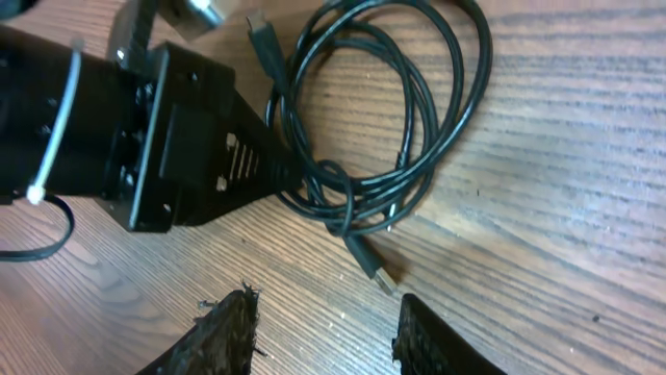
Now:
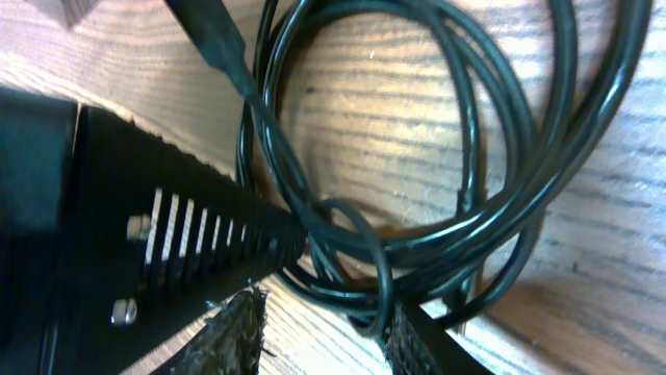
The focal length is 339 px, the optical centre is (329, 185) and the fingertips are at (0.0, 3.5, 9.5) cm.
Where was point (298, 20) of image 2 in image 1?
[321, 50]
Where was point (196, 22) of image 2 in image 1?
[263, 51]
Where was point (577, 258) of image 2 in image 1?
[478, 188]
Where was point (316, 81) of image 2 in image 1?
[331, 90]
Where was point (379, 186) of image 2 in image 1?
[368, 154]
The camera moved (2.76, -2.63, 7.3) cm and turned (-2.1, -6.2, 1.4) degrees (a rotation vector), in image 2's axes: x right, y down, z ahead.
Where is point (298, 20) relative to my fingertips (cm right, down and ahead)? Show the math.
Match in image 1: (321, 50)
Lens distortion: small
Without the rotation = (321, 50) rotated by (2.1, 6.2, -1.4) degrees = (354, 35)
Parallax in x = 354 - 298 = 56 px
Pixels from centre = 354 - 329 = 25 px
Depth = (focal length * move right - pixels from centre * move ahead) / parallax = (339 * 2.76 - 25 * 7.3) / 56 = (935.64 - 182.5) / 56 = 753.14 / 56 = 13.4 cm
Right of the camera = (x - centre x) * depth / focal length = (298 - 329) * 13.4 / 339 = -1.2 cm
Down from the camera = (y - centre y) * depth / focal length = (20 - 185) * 13.4 / 339 = -6.5 cm
Offset = (right, down, depth) - fingertips = (-1.2, -6.5, 13.4) - (0.0, 3.5, 9.5) = (-1.2, -10.0, 3.9) cm
Between the fingers? no
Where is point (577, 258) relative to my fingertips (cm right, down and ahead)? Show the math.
Match in image 1: (478, 188)
Lens distortion: small
Without the rotation = (478, 188) rotated by (2.1, 6.2, -1.4) degrees = (524, 171)
Parallax in y = 171 - 258 = -87 px
Pixels from centre = 171 - 185 = -14 px
Depth = (focal length * move down - pixels from centre * move ahead) / parallax = (339 * (-2.63) - (-14) * 7.3) / (-87) = (-891.57 - (-102.2)) / (-87) = -789.37 / (-87) = 9.1 cm
Right of the camera = (x - centre x) * depth / focal length = (577 - 329) * 9.1 / 339 = 6.7 cm
Down from the camera = (y - centre y) * depth / focal length = (258 - 185) * 9.1 / 339 = 2.0 cm
Offset = (right, down, depth) - fingertips = (6.7, 2.0, 9.1) - (0.0, 3.5, 9.5) = (6.7, -1.5, -0.4) cm
Between the fingers? no
